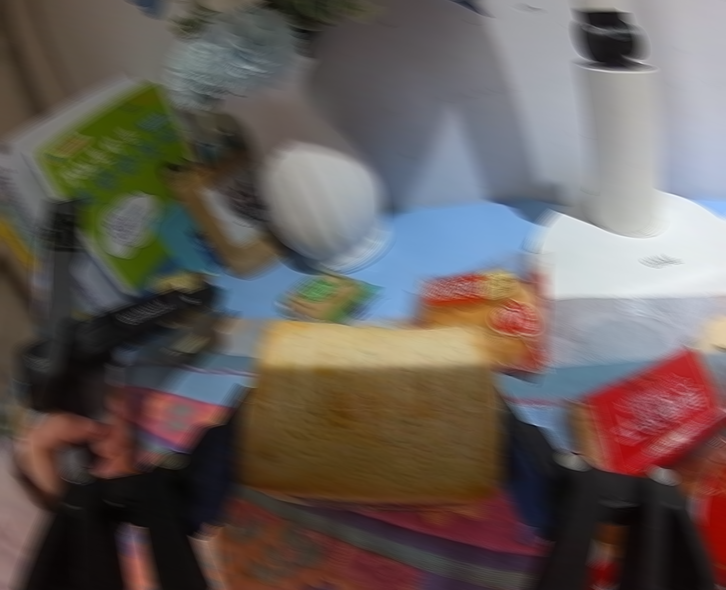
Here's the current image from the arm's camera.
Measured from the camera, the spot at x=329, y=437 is 9 cm away.
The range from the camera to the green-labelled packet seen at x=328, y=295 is 23 cm.
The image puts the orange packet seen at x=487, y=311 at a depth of 15 cm.
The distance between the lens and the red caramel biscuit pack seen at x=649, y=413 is 8 cm.
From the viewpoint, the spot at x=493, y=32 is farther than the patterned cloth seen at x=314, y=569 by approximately 7 cm.
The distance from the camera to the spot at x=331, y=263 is 28 cm.
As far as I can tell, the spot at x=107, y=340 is 15 cm from the camera.
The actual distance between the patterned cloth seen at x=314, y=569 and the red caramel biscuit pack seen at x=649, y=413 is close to 14 cm.
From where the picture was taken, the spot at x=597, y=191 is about 17 cm away.
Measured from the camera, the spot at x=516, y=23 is 16 cm away.
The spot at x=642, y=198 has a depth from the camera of 14 cm.
